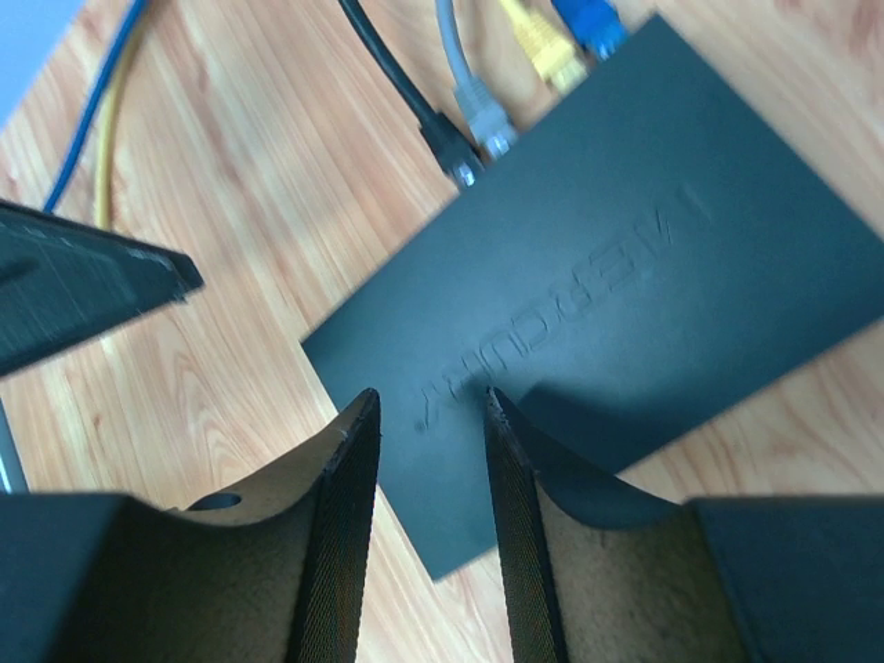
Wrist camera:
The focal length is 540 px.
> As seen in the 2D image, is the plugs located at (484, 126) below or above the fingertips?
Above
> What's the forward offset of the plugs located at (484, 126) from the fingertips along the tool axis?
About 8.4 centimetres
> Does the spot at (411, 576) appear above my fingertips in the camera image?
No
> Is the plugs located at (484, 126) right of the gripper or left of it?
Right
